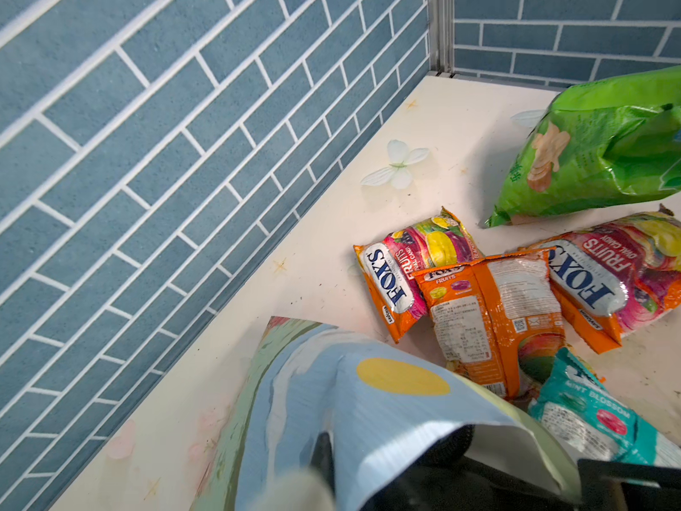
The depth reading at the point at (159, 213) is 0.362 metres.
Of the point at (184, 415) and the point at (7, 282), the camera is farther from the point at (184, 415).
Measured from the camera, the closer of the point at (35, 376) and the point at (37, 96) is the point at (37, 96).
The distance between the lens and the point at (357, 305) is 0.392 metres.
